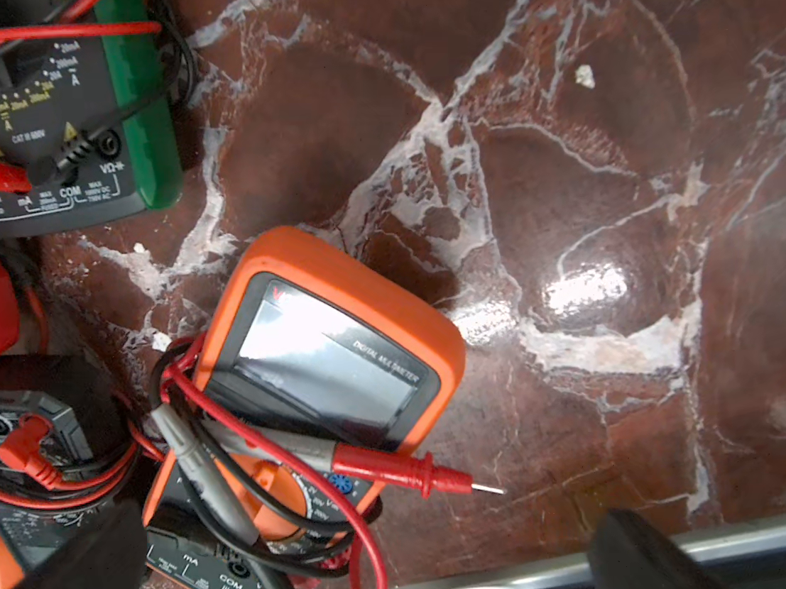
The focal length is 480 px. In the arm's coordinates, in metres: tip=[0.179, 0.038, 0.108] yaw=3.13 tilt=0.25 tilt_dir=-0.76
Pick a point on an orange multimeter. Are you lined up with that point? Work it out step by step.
Orange multimeter: pixel (330, 356)
Where the gripper would land: (402, 366)
Offset right in the picture ≈ -0.023 m
Offset up in the picture ≈ 0.000 m
Picture right, in the arm's axes = (cos(yaw), sin(yaw)) = (cos(3.13), sin(3.13)) = (-1.000, 0.012)
Picture up, in the arm's axes = (-sin(yaw), cos(yaw)) = (-0.012, -1.000)
Move = offset right × picture right + offset up × picture up = -0.023 × (-1.000, 0.012) + 0.000 × (-0.012, -1.000) = (0.023, 0.000) m
New position = tip + move = (0.179, 0.038) + (0.023, 0.000) = (0.202, 0.038) m
Distance to move = √(0.023² + 0.000²) = 0.023 m
Lined up (within 0.02 m)? 0.023 ≥ 0.02, so no
